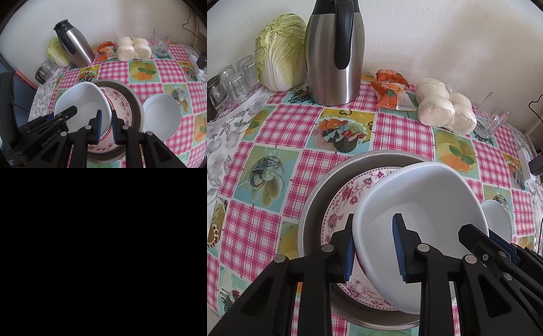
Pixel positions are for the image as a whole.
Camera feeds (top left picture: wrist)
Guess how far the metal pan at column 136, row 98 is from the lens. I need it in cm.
approximately 17.9 cm
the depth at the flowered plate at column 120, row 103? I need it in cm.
approximately 20.7 cm
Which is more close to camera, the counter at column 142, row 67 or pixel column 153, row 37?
the counter at column 142, row 67
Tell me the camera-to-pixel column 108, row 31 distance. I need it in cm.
approximately 38.4 cm
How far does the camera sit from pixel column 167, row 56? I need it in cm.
approximately 26.8 cm
